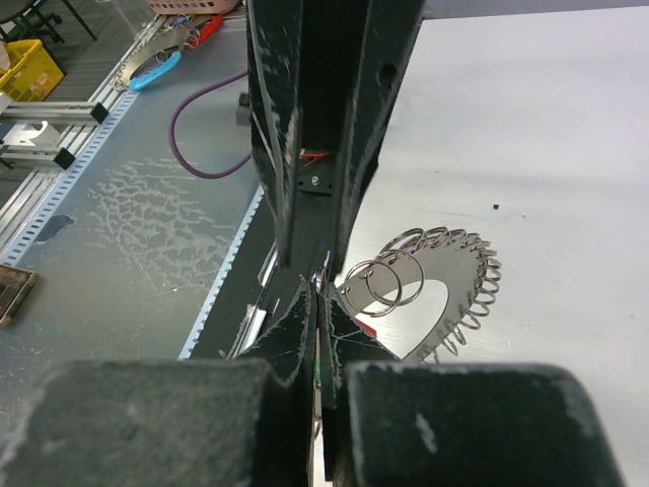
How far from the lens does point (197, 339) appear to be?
430 mm

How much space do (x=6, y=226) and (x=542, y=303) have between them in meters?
0.757

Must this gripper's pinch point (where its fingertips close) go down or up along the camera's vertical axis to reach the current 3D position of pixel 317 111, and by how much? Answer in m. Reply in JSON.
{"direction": "up", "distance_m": 0.074}

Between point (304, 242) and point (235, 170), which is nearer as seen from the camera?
point (304, 242)

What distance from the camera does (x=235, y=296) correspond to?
17.47 inches

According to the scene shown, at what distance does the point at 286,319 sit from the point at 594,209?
402 millimetres

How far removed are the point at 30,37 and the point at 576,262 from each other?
3.867 metres

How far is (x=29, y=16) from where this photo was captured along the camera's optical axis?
303.4 cm

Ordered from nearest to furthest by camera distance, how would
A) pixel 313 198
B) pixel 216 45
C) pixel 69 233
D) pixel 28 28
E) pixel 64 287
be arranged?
pixel 313 198 → pixel 64 287 → pixel 69 233 → pixel 216 45 → pixel 28 28

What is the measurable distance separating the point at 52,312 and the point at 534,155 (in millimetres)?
618

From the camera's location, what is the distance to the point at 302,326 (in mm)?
98

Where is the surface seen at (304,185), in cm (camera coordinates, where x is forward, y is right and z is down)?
(49.3, -2.4, -7.4)

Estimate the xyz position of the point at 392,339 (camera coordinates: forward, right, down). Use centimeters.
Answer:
(37.9, 6.6, 9.0)

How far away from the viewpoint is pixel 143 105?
0.695 meters

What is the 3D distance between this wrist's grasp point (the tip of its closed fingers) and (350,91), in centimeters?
7.9

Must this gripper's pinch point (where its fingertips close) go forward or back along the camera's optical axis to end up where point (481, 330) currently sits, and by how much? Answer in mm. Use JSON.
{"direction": "forward", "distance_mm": 212}

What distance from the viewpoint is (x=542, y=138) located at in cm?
44.8

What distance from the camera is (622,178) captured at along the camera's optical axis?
39.8cm

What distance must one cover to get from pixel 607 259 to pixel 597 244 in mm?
17

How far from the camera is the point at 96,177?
624 mm

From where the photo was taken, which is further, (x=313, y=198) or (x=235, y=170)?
(x=235, y=170)

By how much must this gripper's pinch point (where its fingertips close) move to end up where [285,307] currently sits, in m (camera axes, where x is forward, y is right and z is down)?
(0.274, -0.040, 0.051)

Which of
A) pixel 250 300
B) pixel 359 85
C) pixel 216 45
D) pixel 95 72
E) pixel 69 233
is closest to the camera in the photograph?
pixel 359 85

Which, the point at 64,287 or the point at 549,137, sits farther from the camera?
the point at 64,287

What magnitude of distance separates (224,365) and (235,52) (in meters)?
0.769

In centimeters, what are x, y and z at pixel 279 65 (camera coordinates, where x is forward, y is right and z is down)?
(14.9, -1.7, -6.8)

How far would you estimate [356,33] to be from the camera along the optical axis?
154 millimetres
